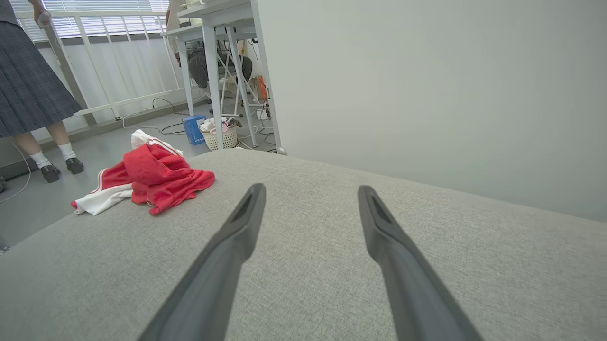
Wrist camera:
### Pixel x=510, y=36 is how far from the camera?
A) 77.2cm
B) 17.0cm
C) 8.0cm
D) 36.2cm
D

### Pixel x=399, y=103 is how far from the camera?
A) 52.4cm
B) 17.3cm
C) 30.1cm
A

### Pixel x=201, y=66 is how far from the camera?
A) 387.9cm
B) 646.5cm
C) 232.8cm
C

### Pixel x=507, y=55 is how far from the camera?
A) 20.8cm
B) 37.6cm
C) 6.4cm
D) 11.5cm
B

